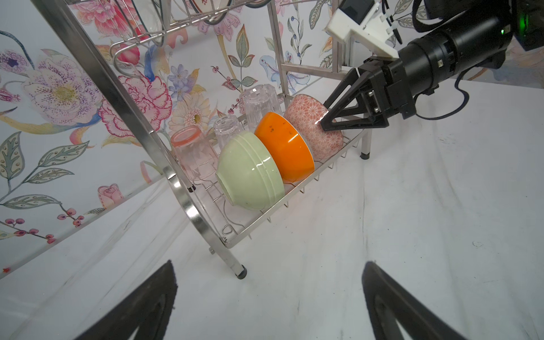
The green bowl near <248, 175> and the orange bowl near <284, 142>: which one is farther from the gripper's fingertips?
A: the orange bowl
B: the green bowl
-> A: the orange bowl
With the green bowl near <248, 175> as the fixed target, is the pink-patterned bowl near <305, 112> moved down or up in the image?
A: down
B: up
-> A: down
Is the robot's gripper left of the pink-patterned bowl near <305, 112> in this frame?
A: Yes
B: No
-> A: Yes
